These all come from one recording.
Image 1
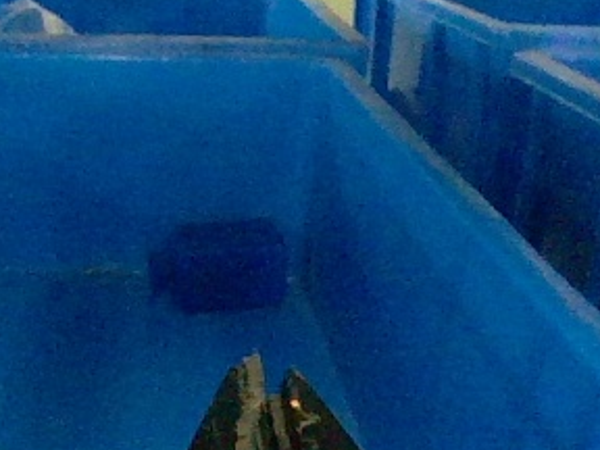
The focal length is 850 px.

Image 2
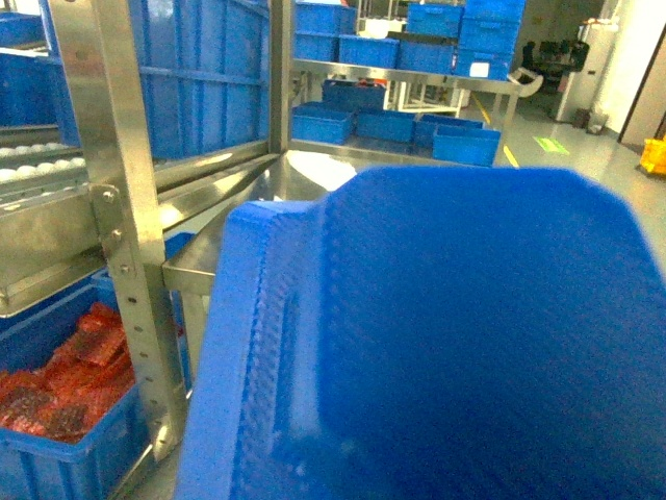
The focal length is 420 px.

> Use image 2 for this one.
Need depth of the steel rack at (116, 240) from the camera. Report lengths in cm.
50.5 centimetres
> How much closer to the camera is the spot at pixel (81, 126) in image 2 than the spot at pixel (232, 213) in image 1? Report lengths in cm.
11.5 centimetres
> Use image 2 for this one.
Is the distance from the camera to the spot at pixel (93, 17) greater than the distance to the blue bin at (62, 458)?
no
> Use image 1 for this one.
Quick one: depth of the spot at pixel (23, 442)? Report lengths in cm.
41.4 centimetres
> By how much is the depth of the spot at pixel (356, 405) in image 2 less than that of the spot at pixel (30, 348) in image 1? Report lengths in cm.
43.1 centimetres
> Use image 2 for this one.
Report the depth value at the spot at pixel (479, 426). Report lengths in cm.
5.3 centimetres
